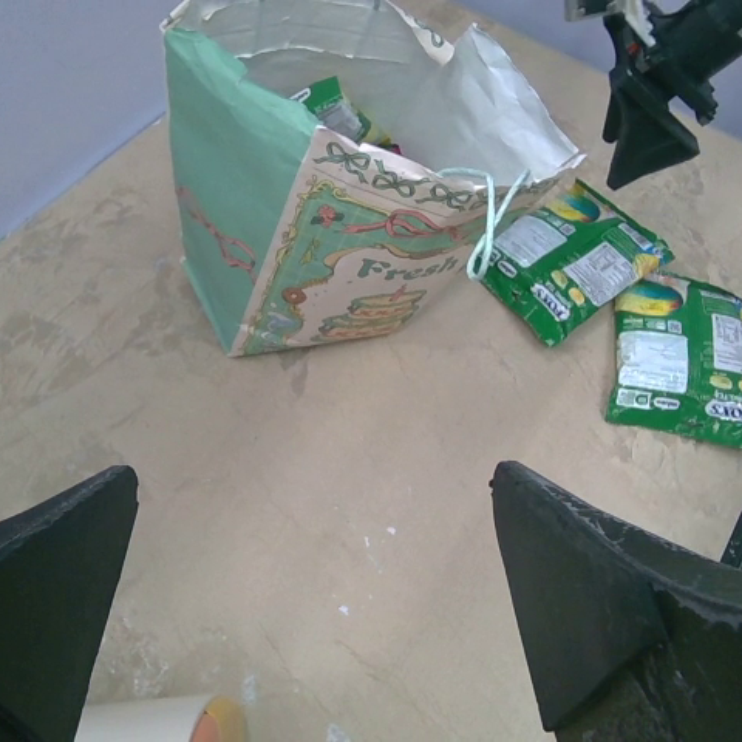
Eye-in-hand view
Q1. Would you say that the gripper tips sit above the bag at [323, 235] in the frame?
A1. no

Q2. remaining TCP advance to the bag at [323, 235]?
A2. ~9.9 in

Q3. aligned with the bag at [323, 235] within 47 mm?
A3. no

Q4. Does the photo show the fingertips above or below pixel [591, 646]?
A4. above

